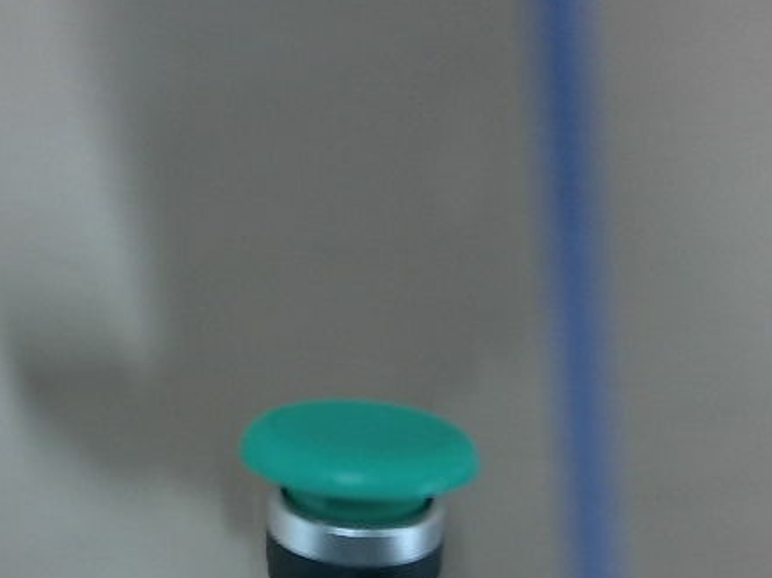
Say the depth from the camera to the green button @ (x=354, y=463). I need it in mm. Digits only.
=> 131
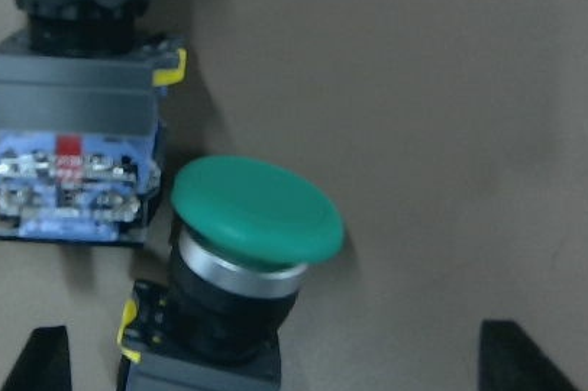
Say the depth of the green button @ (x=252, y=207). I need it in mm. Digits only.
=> 140
